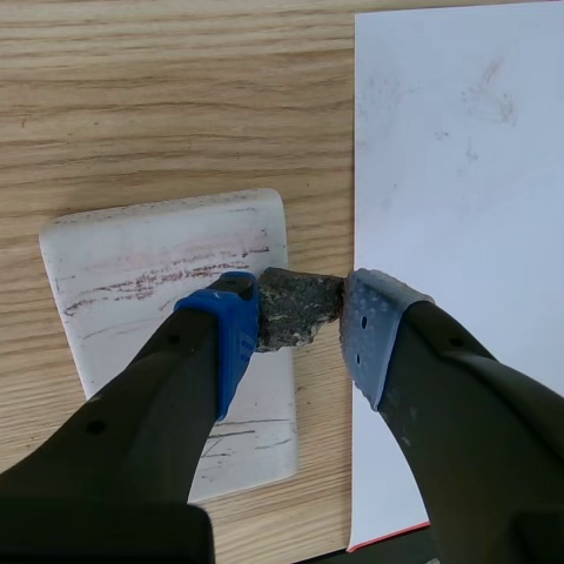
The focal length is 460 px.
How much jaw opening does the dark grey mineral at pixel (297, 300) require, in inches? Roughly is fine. 1 in
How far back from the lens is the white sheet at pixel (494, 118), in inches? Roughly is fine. 5 in
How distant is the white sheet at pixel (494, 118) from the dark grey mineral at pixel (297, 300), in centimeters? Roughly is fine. 8 cm
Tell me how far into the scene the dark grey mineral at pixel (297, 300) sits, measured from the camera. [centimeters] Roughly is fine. 13 cm
